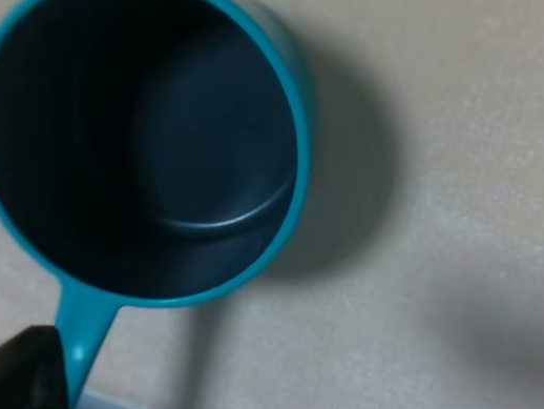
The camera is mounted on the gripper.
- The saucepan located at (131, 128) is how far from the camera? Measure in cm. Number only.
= 27.1
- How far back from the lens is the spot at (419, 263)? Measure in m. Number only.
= 0.269
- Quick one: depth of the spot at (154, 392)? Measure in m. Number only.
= 0.307
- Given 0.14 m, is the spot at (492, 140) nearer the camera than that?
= No
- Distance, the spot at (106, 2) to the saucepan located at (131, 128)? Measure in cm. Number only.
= 5.8
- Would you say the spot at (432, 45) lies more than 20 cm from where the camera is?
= Yes
